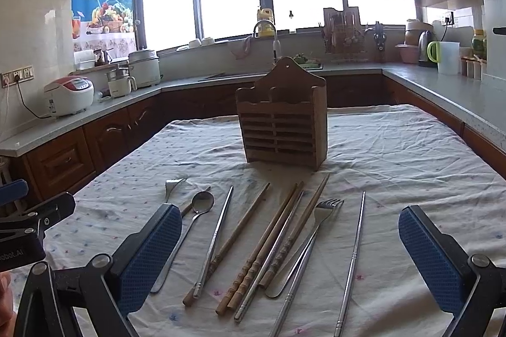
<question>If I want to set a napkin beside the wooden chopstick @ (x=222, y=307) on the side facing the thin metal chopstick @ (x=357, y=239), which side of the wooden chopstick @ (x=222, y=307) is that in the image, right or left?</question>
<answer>Right.</answer>
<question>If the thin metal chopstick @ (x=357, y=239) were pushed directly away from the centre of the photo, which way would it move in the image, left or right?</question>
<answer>Right.</answer>
